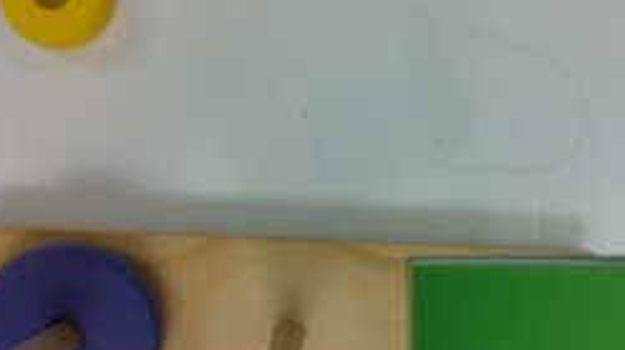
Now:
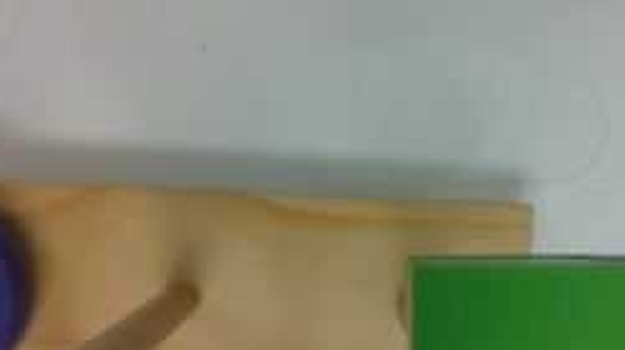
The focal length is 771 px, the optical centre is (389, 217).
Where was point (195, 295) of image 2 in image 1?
[302, 331]
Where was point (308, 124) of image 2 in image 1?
[394, 179]
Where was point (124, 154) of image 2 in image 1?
[236, 206]
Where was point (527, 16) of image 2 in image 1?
[587, 84]
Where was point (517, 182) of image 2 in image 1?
[578, 231]
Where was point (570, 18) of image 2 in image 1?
out of view
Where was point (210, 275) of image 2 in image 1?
[313, 313]
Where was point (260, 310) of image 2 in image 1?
[356, 344]
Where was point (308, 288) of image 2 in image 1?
[397, 324]
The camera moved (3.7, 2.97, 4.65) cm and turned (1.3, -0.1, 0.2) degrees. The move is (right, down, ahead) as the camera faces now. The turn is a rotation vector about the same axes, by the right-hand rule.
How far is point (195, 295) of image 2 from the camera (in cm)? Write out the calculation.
In image 1: (302, 331)
Lens distortion: small
With the camera's turn undone = (302, 331) rotated by (-1.3, 0.1, -0.2) degrees = (303, 349)
Disparity in x = 303 - 195 = 108 px
Pixels from centre = 303 - 389 = -86 px
Depth = (focal length * move right - pixels from centre * move ahead) / disparity = (771 * 3.7 - (-86) * 4.65) / 108 = (2852.7 - (-399.9)) / 108 = 3252.6 / 108 = 30.1 cm
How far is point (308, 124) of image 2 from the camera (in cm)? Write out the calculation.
In image 1: (394, 179)
Lens distortion: small
With the camera's turn undone = (394, 179) rotated by (-1.3, 0.1, -0.2) degrees = (395, 196)
Disparity in x = 395 - 308 = 87 px
Pixels from centre = 395 - 389 = 6 px
Depth = (focal length * move right - pixels from centre * move ahead) / disparity = (771 * 3.7 - 6 * 4.65) / 87 = (2852.7 - 27.9) / 87 = 2824.8 / 87 = 32.5 cm
